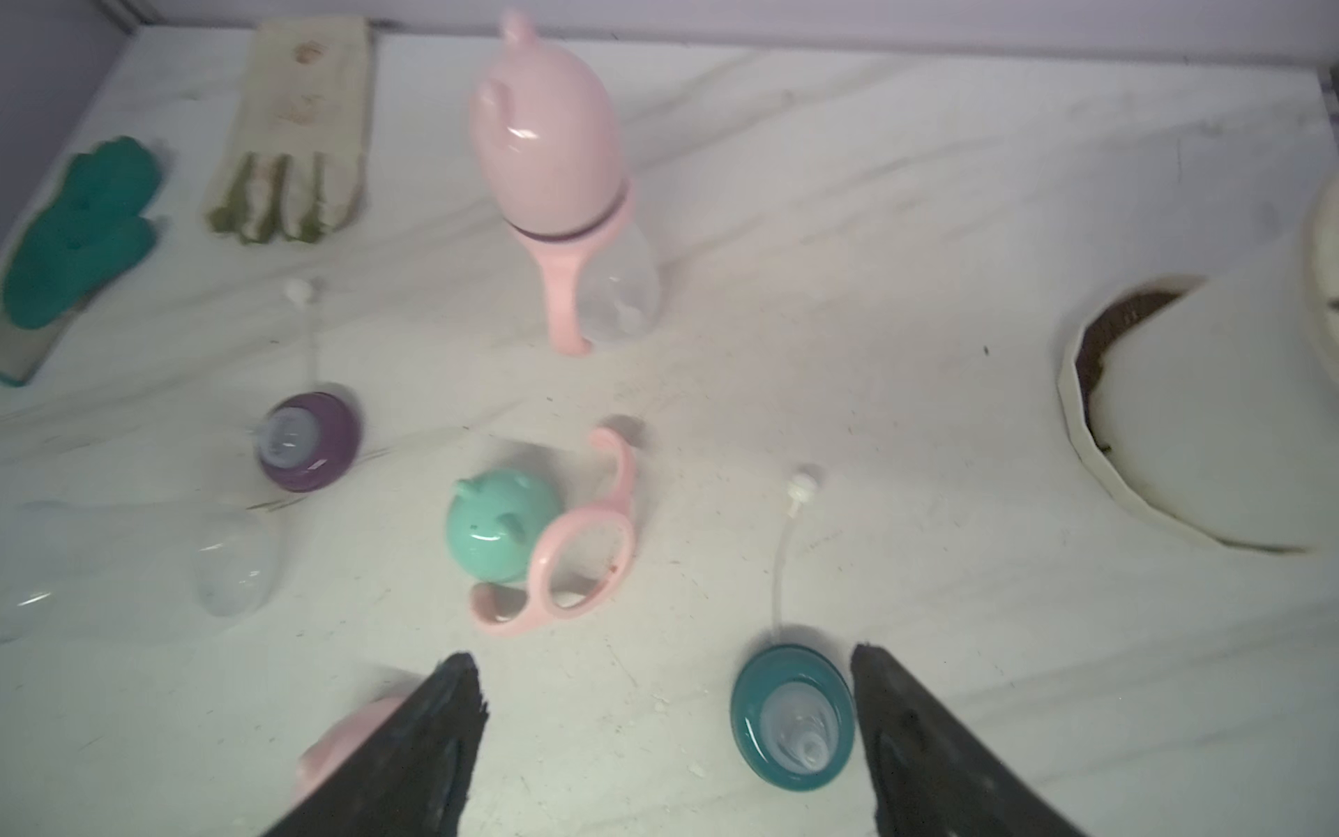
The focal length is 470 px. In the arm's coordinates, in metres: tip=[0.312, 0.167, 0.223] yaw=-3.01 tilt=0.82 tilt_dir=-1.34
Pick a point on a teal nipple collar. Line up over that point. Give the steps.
Teal nipple collar: pixel (793, 713)
Going straight down, the gripper lands at: (698, 622)
Error right in the image: about 0.049 m
Error up in the image: about -0.039 m
Image right, in the arm's axes = (cos(yaw), sin(yaw)) = (cos(-3.01), sin(-3.01)) = (-0.991, -0.131)
Image up, in the arm's axes = (-sin(yaw), cos(yaw)) = (0.131, -0.991)
Move = error right * image right + error up * image up = 0.049 * (-0.991, -0.131) + (-0.039) * (0.131, -0.991) = (-0.054, 0.032) m
Goal = tip + move = (0.312, 0.167) + (-0.054, 0.032) = (0.258, 0.199) m
Distance to move = sqrt((-0.054)^2 + 0.032^2) = 0.063 m
Lined up before moving (within 0.02 m)? 0.063 >= 0.02, so no
